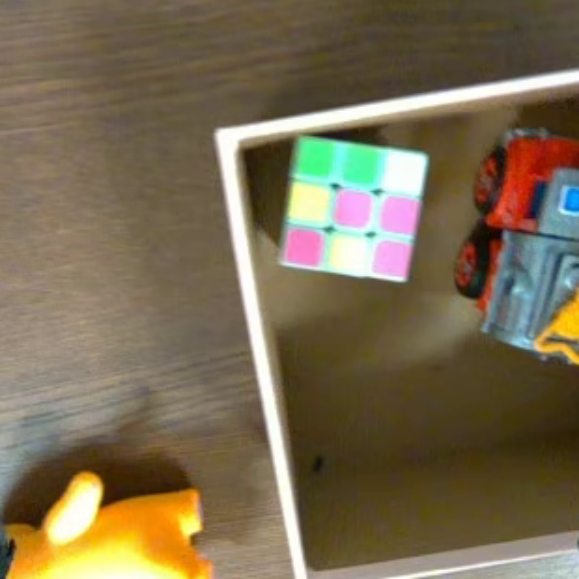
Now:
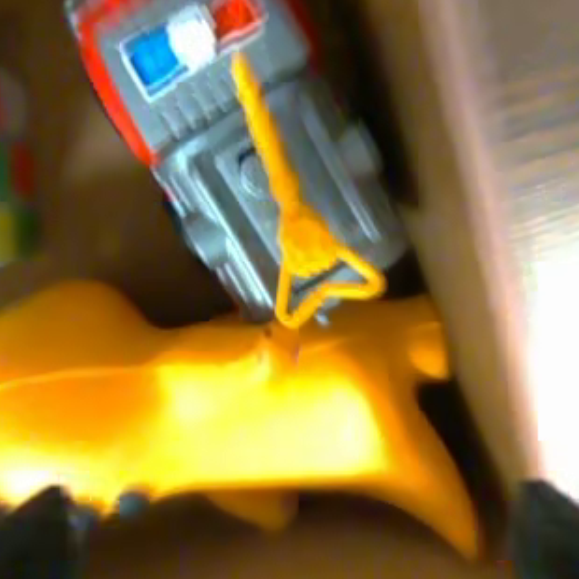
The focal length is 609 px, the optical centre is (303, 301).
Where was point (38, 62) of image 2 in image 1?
hidden
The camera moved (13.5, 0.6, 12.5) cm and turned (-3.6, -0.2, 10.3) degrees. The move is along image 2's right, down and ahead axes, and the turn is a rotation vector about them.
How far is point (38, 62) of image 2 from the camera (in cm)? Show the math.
Match in image 1: hidden, so can't triangulate
Depth: about 19.5 cm
